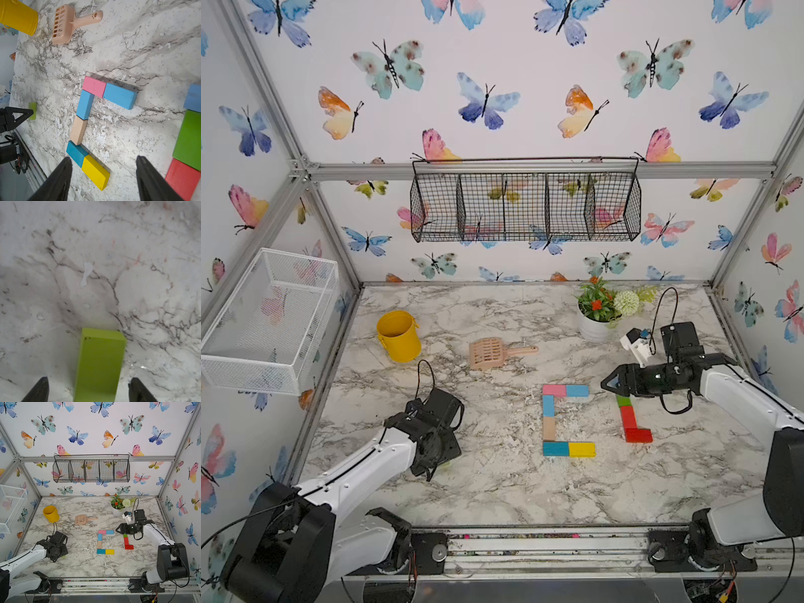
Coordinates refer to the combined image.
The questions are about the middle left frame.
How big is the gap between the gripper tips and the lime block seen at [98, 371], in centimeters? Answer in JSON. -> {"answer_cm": 1.3}
